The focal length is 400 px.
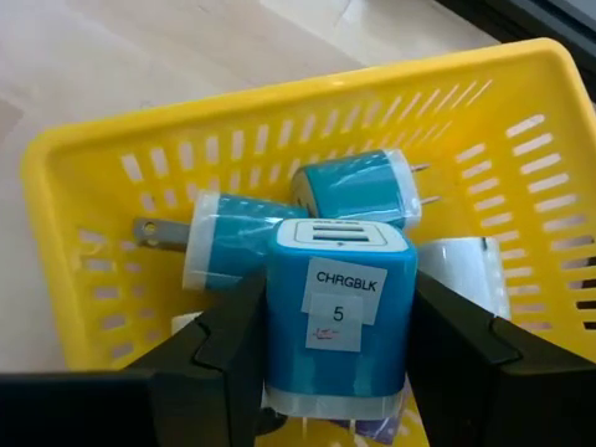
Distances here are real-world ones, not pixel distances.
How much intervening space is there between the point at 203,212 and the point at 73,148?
34 mm

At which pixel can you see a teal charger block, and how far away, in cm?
[338,316], 8.7 cm

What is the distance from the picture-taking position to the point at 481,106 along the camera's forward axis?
0.14 meters

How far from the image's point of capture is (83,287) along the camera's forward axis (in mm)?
91

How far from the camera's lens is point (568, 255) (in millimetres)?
138

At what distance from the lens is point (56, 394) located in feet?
0.11

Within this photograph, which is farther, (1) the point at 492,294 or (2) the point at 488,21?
(2) the point at 488,21

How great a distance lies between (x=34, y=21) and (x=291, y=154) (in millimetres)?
111

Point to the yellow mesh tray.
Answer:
(527, 92)

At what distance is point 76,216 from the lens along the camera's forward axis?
9.6 cm

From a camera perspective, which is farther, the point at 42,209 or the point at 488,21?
the point at 488,21

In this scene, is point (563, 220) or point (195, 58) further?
point (195, 58)

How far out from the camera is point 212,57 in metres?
0.16

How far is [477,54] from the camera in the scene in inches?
4.54

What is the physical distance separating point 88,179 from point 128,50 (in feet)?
0.26

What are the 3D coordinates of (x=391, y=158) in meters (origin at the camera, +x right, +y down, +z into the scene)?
(0.031, -0.022, 0.134)

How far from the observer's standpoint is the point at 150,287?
0.439ft

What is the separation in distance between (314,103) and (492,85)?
64 millimetres

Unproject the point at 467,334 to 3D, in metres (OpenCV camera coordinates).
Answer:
(0.028, 0.019, 0.068)
